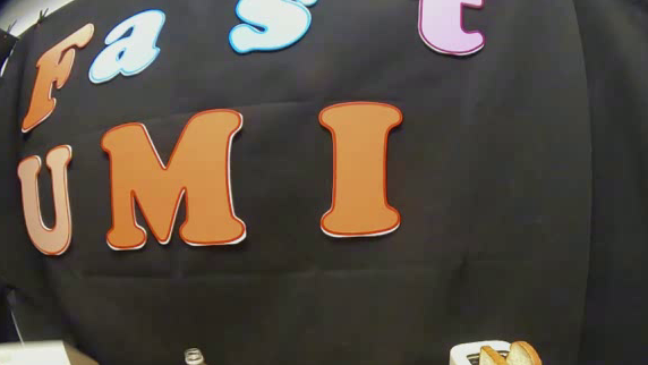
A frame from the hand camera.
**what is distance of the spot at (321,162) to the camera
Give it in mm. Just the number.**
734

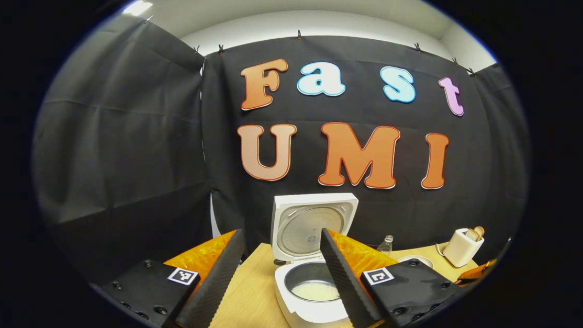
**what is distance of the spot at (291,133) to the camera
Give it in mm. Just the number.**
755

